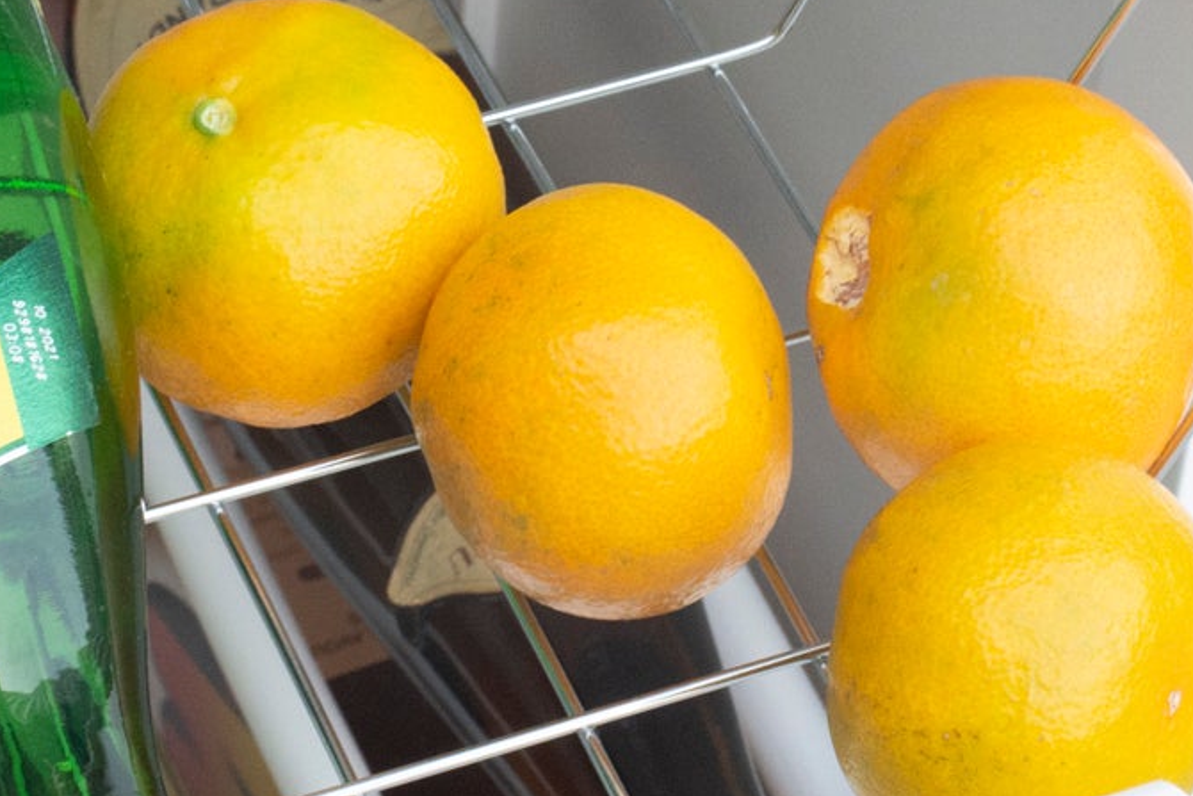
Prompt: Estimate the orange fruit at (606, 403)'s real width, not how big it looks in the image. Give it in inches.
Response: 2.6 in

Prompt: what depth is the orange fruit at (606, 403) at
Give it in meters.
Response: 0.705 m

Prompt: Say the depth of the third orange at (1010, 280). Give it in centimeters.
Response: 69.9 cm

